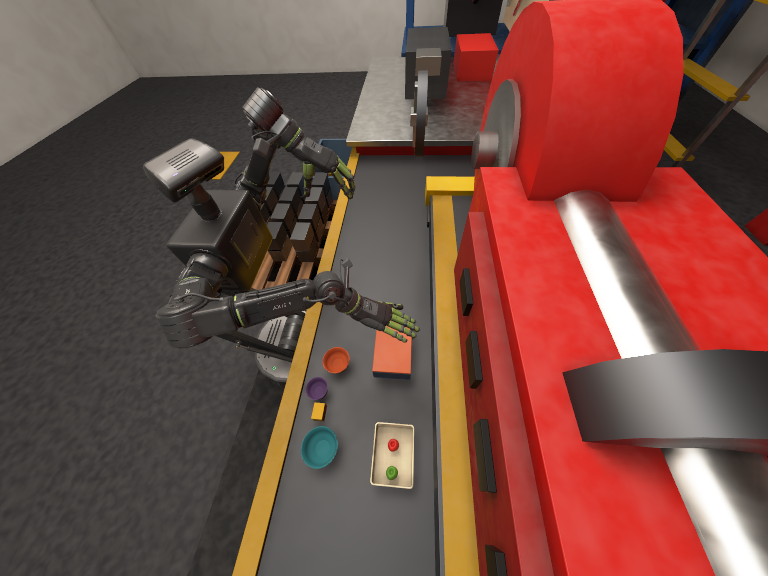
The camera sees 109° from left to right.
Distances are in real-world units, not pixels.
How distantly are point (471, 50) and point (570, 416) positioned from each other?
255.8cm

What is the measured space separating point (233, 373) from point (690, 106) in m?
6.260

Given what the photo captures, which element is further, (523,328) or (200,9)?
(200,9)

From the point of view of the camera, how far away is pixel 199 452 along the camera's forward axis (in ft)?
5.234

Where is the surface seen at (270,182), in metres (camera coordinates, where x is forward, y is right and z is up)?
(2.406, -0.993, 0.923)

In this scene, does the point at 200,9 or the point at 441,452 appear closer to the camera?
the point at 441,452

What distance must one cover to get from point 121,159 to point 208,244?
4.307 metres

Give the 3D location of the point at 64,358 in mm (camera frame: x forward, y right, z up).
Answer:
(1981, -2301, -508)

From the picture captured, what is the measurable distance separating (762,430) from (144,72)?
838.3 cm

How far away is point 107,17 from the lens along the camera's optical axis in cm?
472.9

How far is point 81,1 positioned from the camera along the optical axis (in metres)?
4.446

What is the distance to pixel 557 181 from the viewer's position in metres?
0.668

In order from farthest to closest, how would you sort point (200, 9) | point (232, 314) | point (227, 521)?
point (200, 9) > point (227, 521) > point (232, 314)

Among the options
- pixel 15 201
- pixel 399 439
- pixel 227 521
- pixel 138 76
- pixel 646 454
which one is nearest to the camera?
pixel 646 454

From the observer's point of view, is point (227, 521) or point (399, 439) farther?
point (227, 521)

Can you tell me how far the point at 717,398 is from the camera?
32.2 cm

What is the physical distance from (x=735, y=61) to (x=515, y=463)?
6347 millimetres

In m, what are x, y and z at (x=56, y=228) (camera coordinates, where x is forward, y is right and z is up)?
(2.838, -3.378, 0.614)

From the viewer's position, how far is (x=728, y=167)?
2908mm

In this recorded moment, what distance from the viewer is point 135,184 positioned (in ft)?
10.637

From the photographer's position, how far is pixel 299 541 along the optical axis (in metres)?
0.736

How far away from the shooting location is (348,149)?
294.2cm

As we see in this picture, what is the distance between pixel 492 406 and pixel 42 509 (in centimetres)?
245.2
